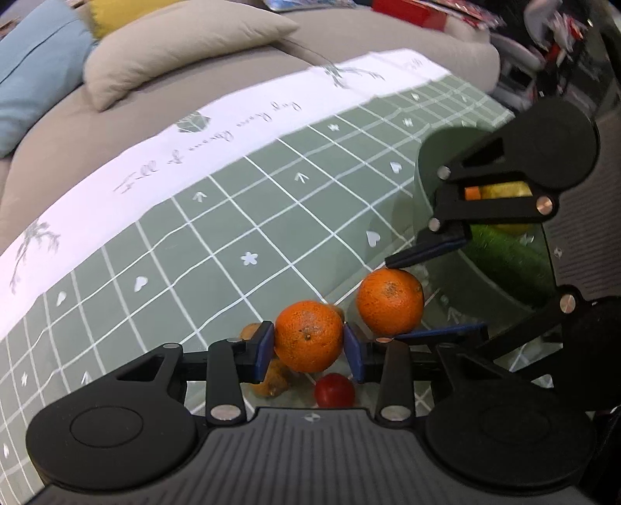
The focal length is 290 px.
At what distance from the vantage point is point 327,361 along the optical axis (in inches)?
6.13

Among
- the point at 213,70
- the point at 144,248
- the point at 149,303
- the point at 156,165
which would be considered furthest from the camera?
the point at 213,70

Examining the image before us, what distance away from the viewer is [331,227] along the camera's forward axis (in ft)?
0.839

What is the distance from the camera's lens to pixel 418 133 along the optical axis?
0.339 m

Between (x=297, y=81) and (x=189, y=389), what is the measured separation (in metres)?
0.451

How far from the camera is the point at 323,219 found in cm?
26.0

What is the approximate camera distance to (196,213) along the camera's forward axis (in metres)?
0.264

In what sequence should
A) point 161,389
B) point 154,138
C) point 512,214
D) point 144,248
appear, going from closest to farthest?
point 161,389, point 512,214, point 144,248, point 154,138

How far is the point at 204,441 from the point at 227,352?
0.053 metres

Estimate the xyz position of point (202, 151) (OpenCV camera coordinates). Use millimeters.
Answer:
(-132, -130, 313)

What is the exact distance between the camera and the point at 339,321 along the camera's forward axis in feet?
0.536

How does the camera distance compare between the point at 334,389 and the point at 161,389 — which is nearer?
the point at 161,389

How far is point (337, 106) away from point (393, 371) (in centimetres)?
37.8

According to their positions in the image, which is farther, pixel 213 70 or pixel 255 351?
pixel 213 70

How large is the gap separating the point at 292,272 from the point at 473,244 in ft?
0.481

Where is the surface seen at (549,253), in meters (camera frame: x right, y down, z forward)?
(0.092, -0.002, 0.084)

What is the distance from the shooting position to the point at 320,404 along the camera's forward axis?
0.553ft

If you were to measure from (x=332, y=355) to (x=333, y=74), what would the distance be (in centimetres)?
45.8

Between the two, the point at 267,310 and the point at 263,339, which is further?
the point at 267,310

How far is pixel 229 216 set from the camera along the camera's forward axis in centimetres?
26.1

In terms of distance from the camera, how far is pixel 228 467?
4.0cm

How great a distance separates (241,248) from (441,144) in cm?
20.0

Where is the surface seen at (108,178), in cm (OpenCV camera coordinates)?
(-26.5, -10.6, 29.6)
